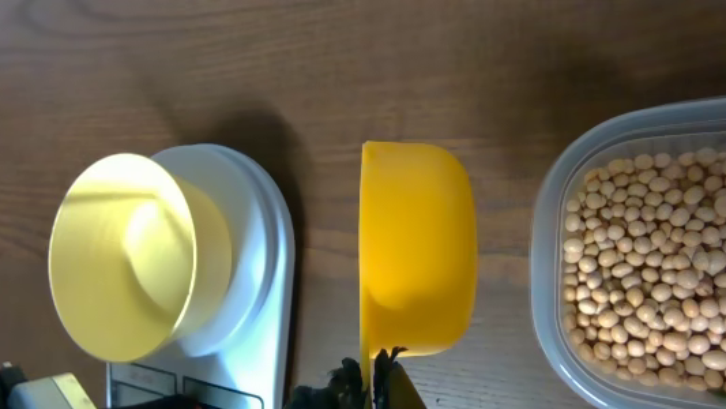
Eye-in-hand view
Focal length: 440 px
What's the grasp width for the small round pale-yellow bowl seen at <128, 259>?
about 11.8cm

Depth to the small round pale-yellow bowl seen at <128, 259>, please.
about 30.0cm

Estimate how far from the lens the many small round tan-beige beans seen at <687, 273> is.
about 16.8cm

